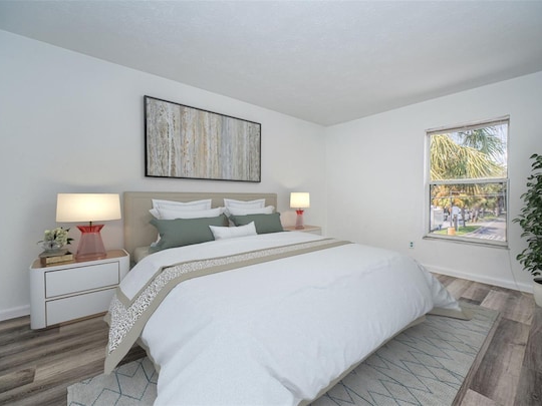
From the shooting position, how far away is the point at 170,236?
2552mm

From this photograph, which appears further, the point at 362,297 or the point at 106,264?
the point at 106,264

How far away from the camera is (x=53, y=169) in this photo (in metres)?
2.62

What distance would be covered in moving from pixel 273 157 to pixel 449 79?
2.60 metres

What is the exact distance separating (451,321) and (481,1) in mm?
2599

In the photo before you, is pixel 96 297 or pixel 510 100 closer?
pixel 96 297

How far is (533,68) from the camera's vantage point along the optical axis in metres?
2.83

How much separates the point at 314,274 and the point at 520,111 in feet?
11.1

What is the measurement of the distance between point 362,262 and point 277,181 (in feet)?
8.89

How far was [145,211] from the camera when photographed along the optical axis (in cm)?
304

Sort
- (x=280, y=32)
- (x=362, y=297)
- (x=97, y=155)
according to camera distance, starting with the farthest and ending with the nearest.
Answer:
(x=97, y=155) → (x=280, y=32) → (x=362, y=297)

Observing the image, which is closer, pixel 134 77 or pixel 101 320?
pixel 101 320

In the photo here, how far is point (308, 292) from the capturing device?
148cm

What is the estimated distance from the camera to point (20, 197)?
2.48 metres

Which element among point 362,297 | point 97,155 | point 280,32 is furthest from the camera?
point 97,155

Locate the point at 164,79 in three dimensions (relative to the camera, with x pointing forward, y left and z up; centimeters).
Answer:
(326, 130, 151)

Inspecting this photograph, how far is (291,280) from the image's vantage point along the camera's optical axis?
1.58 metres

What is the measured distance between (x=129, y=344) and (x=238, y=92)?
318cm

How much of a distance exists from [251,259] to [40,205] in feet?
7.07

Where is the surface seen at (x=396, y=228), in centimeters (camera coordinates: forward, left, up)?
(422, -206, -41)

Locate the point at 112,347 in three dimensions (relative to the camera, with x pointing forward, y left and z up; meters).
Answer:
(1.57, 0.92, -0.84)

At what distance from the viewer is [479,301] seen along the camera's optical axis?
110 inches

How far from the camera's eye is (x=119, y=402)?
4.77ft
